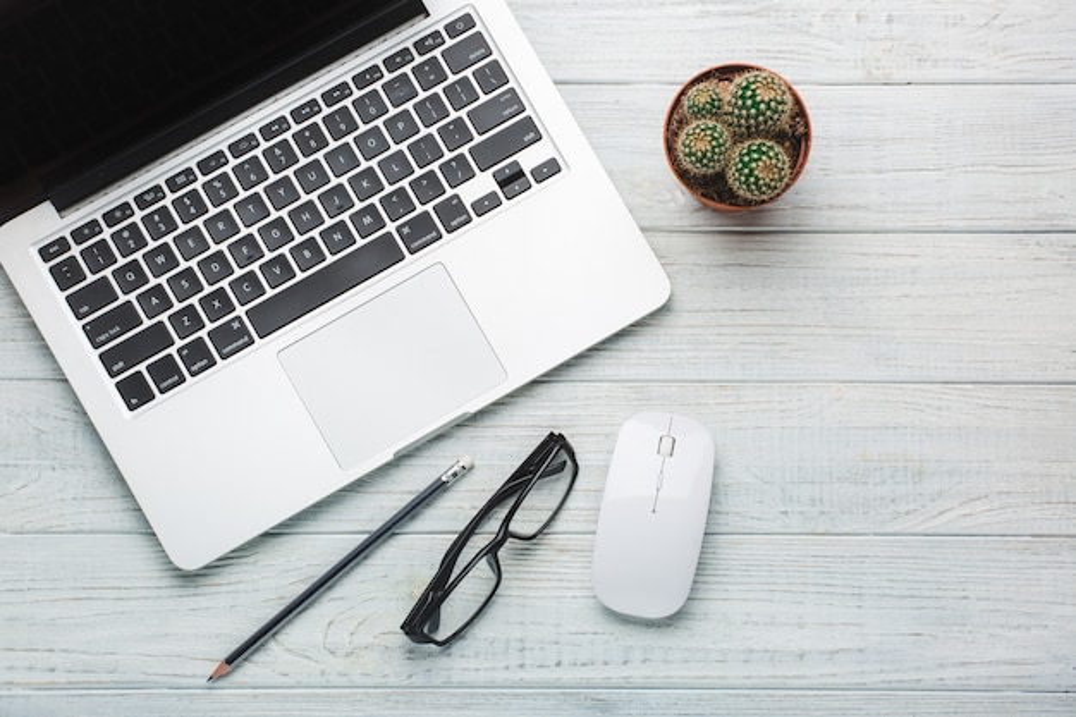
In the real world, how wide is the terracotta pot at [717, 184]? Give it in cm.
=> approx. 8 centimeters
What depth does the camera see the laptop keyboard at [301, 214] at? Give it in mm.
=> approx. 828 millimeters
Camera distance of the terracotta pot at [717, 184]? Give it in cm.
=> approx. 84 centimeters
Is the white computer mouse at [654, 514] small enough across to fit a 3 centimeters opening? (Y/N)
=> N
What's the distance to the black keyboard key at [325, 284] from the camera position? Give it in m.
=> approx. 0.83 meters
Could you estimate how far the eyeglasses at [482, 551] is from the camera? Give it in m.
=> approx. 0.84 meters
